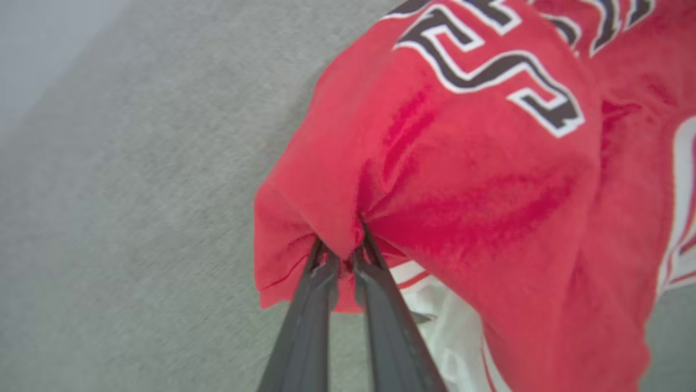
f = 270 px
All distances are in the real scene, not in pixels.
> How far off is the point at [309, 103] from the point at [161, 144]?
10.2 cm
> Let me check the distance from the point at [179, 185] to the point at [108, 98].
8.9 cm
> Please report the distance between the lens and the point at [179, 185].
16.5 cm
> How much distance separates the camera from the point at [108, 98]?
18.0 cm
